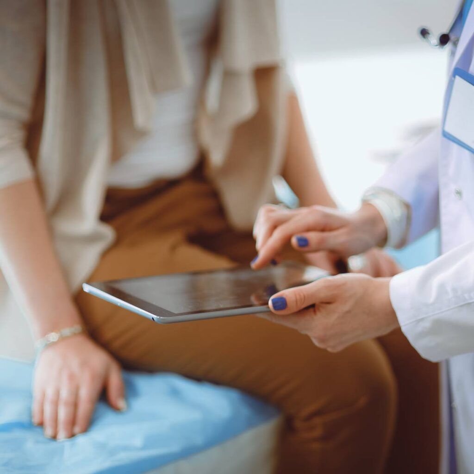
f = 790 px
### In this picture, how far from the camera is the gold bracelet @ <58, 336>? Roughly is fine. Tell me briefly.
In camera coordinates, the gold bracelet @ <58, 336> has a depth of 82cm.

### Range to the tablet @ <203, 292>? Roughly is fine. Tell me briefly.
The tablet @ <203, 292> is at a depth of 74cm.

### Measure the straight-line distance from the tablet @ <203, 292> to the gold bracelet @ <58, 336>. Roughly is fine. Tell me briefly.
The straight-line distance between the tablet @ <203, 292> and the gold bracelet @ <58, 336> is 18cm.

